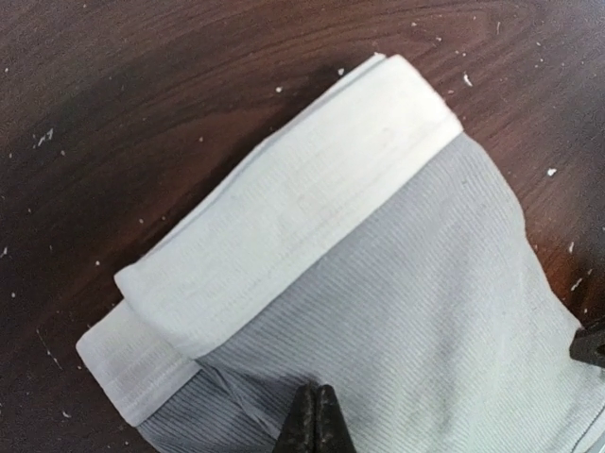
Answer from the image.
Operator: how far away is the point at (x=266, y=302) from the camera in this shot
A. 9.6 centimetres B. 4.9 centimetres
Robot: A
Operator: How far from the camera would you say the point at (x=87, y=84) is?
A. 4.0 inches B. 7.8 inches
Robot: A
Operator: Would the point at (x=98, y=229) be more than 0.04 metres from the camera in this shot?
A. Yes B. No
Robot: A
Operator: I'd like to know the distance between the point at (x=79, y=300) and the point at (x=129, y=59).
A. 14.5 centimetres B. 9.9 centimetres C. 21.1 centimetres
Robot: B
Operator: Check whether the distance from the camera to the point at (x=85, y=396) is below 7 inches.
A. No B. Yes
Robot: B
